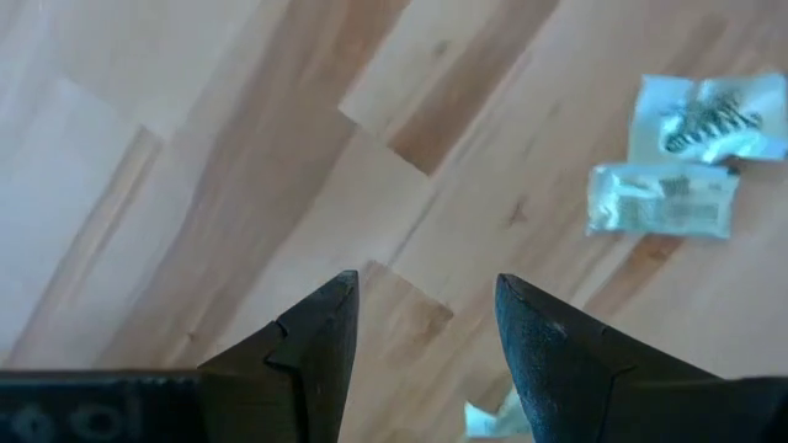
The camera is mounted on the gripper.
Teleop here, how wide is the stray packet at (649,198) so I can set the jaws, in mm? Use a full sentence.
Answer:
A grasp on the stray packet at (649,198) requires a jaw opening of about 27 mm.
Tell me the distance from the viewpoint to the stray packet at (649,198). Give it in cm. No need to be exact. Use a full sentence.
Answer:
The stray packet at (649,198) sits 16 cm from the camera.
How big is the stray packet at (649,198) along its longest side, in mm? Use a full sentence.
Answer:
The object referred to as the stray packet at (649,198) is roughly 60 mm long.
